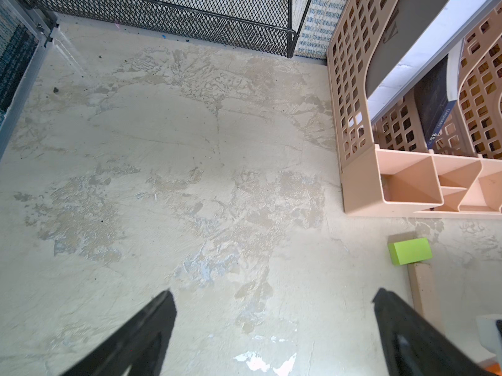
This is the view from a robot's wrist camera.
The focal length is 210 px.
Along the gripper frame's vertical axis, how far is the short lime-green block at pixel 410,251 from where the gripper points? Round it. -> down: 0.14 metres
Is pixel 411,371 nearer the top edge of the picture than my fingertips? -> no
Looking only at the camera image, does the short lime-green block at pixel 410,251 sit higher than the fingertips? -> yes
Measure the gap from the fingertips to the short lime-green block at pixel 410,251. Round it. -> approx. 0.29 metres
